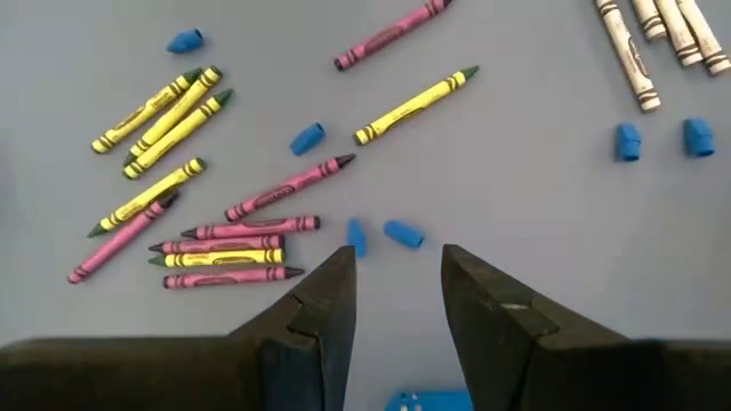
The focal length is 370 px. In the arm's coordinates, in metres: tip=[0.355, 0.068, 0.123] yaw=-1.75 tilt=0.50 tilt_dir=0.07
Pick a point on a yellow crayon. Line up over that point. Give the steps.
Yellow crayon: at (103, 144)
Going straight down, the gripper lands at: (409, 258)
Offset right in the picture ≈ -0.206 m
Offset up in the picture ≈ 0.075 m
Picture right, in the arm's axes = (cos(yaw), sin(yaw)) = (cos(-1.75), sin(-1.75)) = (-0.178, -0.984)
Picture up, in the arm's axes = (-sin(yaw), cos(yaw)) = (0.984, -0.178)
Move = offset right × picture right + offset up × picture up = -0.206 × (-0.178, -0.984) + 0.075 × (0.984, -0.178) = (0.110, 0.189) m
Target = tip + move = (0.355, 0.068) + (0.110, 0.189) = (0.465, 0.257) m
Length of the move = √(0.110² + 0.189²) = 0.219 m
Lined up before moving (within 0.02 m)? 0.219 ≥ 0.02, so no
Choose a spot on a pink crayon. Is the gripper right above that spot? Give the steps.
Pink crayon: at (321, 171)
Going straight down, the gripper lands at: (409, 258)
Offset right in the picture ≈ -0.055 m
Offset up in the picture ≈ 0.054 m
Picture right, in the arm's axes = (cos(yaw), sin(yaw)) = (cos(-1.75), sin(-1.75)) = (-0.178, -0.984)
Picture up, in the arm's axes = (-sin(yaw), cos(yaw)) = (0.984, -0.178)
Move = offset right × picture right + offset up × picture up = -0.055 × (-0.178, -0.984) + 0.054 × (0.984, -0.178) = (0.063, 0.045) m
Target = tip + move = (0.355, 0.068) + (0.063, 0.045) = (0.418, 0.113) m
Length of the move = √(0.063² + 0.045²) = 0.077 m
Lined up (within 0.02 m)? 0.077 ≥ 0.02, so no
